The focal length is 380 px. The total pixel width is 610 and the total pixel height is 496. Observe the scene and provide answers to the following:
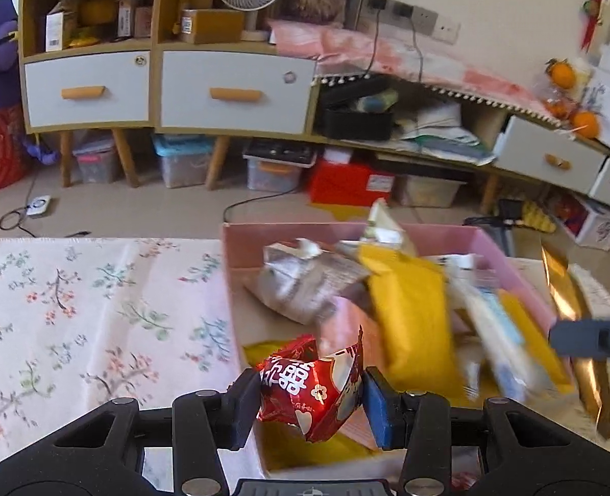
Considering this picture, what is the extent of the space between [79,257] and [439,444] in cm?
32.0

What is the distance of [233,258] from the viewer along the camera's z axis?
11.77 inches

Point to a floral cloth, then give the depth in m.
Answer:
(48, 321), 0.238 m

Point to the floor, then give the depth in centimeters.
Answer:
(104, 213), 88.1 centimeters

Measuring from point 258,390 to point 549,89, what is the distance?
143.8cm

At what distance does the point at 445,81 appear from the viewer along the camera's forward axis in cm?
87.3

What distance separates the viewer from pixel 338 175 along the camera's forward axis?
101.3 cm

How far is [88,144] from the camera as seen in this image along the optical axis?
0.913 m

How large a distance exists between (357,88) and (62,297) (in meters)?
0.797

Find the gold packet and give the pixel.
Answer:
(565, 294)

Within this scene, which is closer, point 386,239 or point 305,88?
point 386,239

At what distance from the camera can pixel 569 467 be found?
0.168 ft

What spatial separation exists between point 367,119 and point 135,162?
2.111 ft

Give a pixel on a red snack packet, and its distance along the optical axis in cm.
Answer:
(311, 392), 12.2 cm

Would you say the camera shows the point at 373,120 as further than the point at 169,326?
Yes

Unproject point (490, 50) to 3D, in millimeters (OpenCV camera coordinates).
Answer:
(614, -684, 1057)

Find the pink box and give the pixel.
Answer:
(303, 231)

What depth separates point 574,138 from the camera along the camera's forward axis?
94.2cm

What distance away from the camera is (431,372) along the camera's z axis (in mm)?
205

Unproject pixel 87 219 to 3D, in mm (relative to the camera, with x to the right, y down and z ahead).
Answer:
(-547, -82, 849)

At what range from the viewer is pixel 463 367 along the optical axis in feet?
0.764

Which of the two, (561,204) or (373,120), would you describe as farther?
(561,204)
